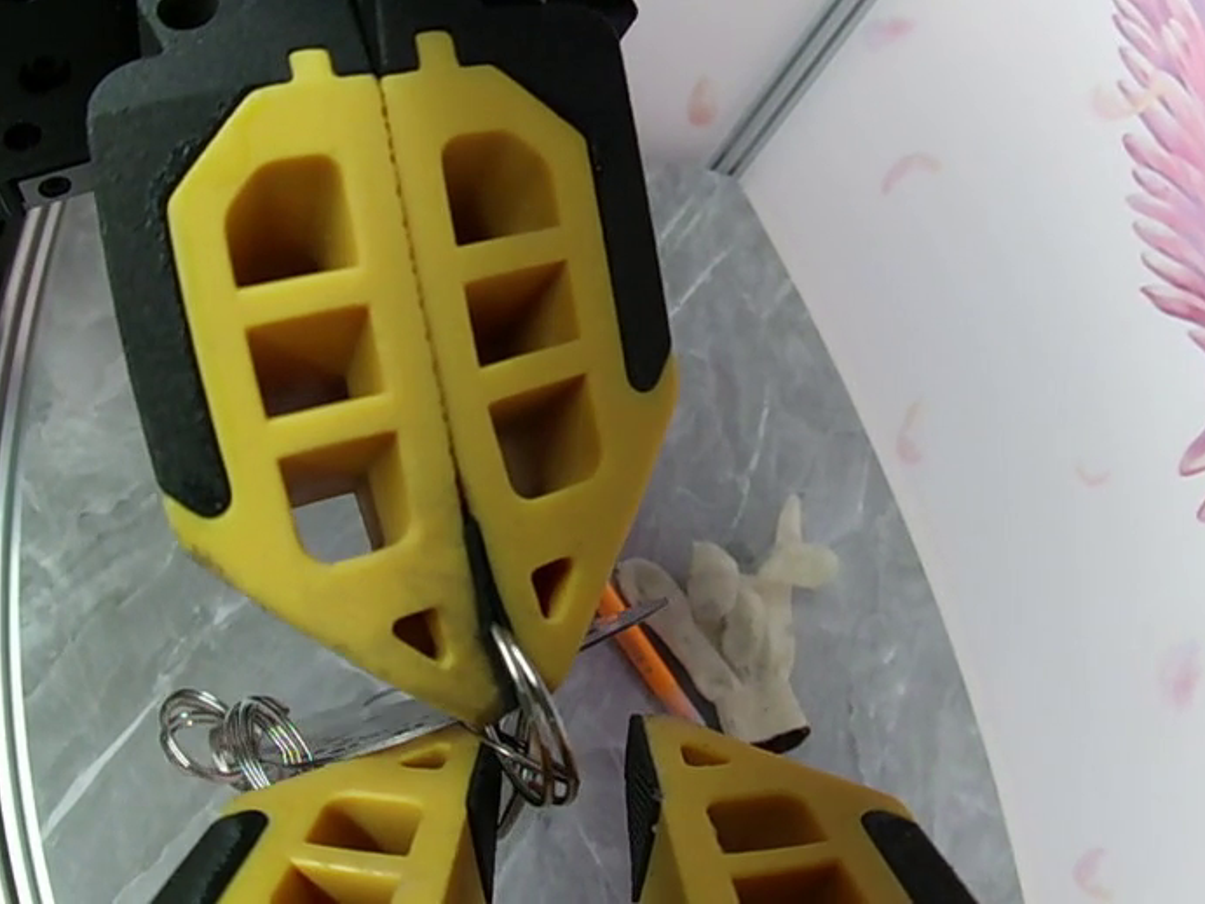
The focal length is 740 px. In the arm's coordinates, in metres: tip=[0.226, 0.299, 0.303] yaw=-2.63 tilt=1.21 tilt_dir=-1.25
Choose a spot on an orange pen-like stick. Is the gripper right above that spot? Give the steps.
Orange pen-like stick: at (644, 650)
Where the gripper would land: (300, 819)
Gap right in the picture ≈ 0.191 m
Gap up in the picture ≈ 0.123 m
Picture right, in the arm's axes = (cos(yaw), sin(yaw)) = (cos(-2.63), sin(-2.63)) = (-0.872, -0.490)
Picture up, in the arm's axes = (-sin(yaw), cos(yaw)) = (0.490, -0.872)
Move = gap right × picture right + gap up × picture up = 0.191 × (-0.872, -0.490) + 0.123 × (0.490, -0.872) = (-0.106, -0.201) m
Goal = tip + move = (0.226, 0.299) + (-0.106, -0.201) = (0.120, 0.098) m
Length of the move = √((-0.106)² + (-0.201)²) = 0.227 m
Lined up (within 0.02 m)? 0.227 ≥ 0.02, so no
